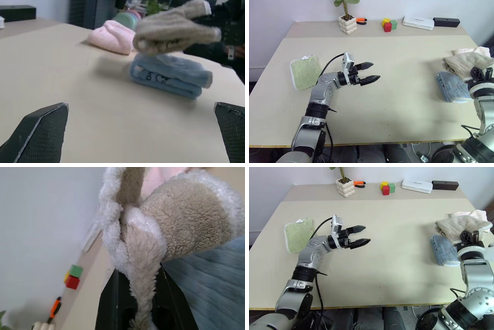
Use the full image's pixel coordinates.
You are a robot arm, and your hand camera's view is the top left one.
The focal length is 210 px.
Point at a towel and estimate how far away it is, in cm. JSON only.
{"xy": [177, 26], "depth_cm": 32.1}
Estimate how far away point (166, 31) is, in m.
0.326
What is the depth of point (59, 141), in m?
0.090
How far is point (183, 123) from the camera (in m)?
0.298
